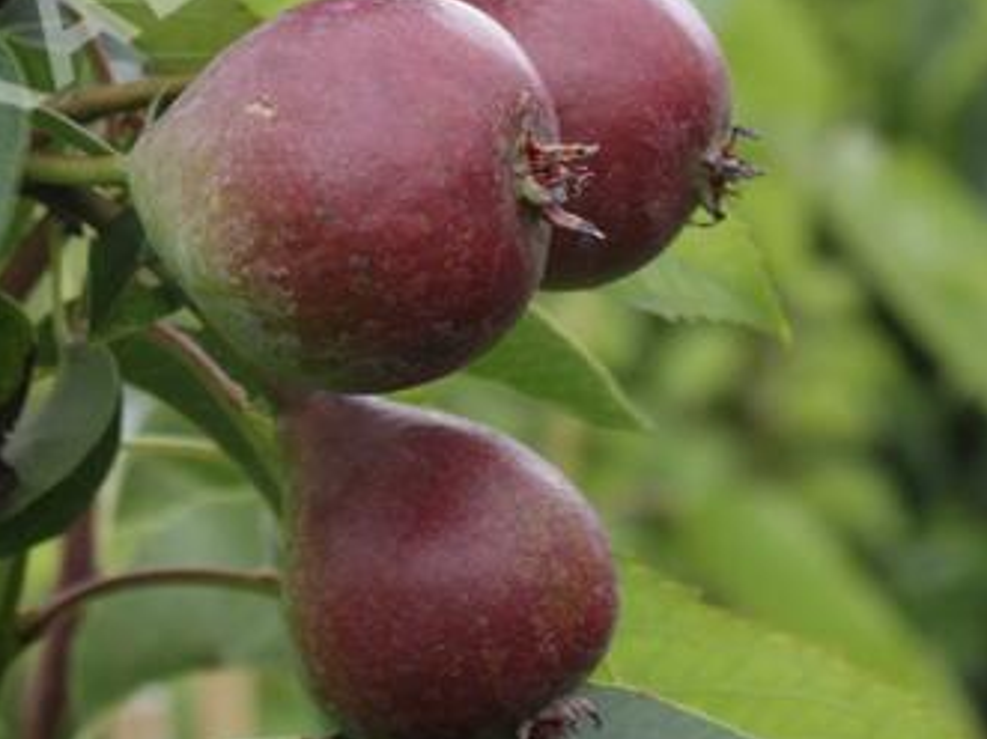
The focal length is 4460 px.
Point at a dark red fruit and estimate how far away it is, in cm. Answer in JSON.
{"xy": [359, 189], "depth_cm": 50.9}
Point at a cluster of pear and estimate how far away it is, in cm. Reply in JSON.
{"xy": [341, 96], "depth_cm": 51.1}
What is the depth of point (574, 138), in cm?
53.6
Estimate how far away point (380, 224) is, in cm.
50.8
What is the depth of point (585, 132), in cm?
53.6
